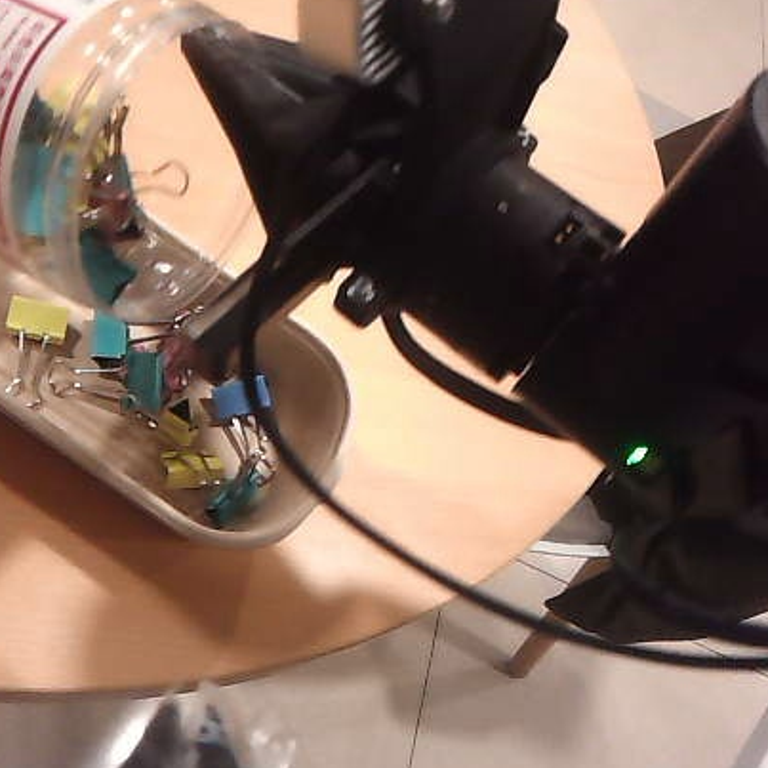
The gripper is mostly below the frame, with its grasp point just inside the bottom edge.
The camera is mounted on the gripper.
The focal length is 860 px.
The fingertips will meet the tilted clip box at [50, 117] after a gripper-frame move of 5 cm to the left, 3 cm up and 18 cm forward.
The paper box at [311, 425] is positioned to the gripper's right.
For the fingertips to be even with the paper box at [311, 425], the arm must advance 26 cm.
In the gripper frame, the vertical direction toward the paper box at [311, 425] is down.
